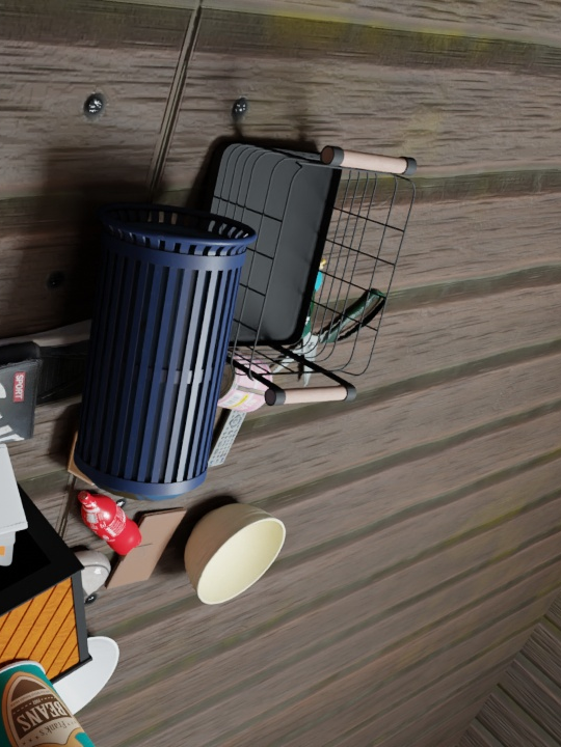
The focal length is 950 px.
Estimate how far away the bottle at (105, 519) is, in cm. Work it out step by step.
Opposite edges: (80, 490), (133, 549)
Physical size ≈ 9.3 cm
Size in pixels = √((133 − 80)² + (549 − 490)²) = 79 px
Depth = focal length × physical size / size in pixels = 950 × 9.3 / 79 = 111.8 cm
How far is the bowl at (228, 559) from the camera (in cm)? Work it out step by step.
Opposite edges: (183, 552), (280, 552)
Physical size ≈ 13.1 cm
Size in pixels = 280 − 183 = 97 px
Depth = focal length × physical size / size in pixels = 950 × 13.1 / 97 = 128.3 cm
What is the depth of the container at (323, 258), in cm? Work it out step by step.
Opposite edges: (325, 146), (325, 402)
Physical size ≈ 24.8 cm
Size in pixels = 402 − 146 = 256 px
Depth = focal length × physical size / size in pixels = 950 × 24.8 / 256 = 92.0 cm
